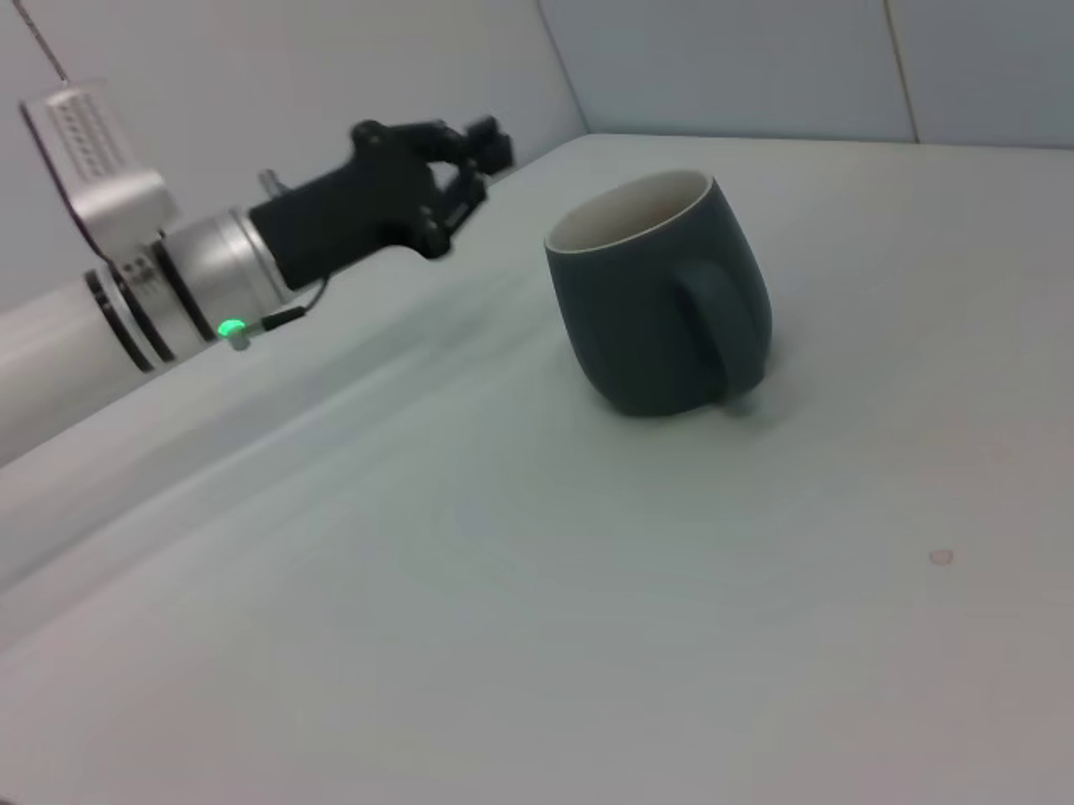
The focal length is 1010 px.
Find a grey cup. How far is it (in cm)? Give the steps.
Pixel: (658, 284)
Opposite edges: (568, 328), (756, 266)
Span in the image = √((756 - 568)² + (328 - 266)²) = 198 px
Physical span ≈ 8.8 cm
Distance = focal length × physical span / span in the image = 1010 × 8.8 / 198 = 44.9 cm
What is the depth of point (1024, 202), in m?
0.51
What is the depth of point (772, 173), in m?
0.68
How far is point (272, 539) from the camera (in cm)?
51.1
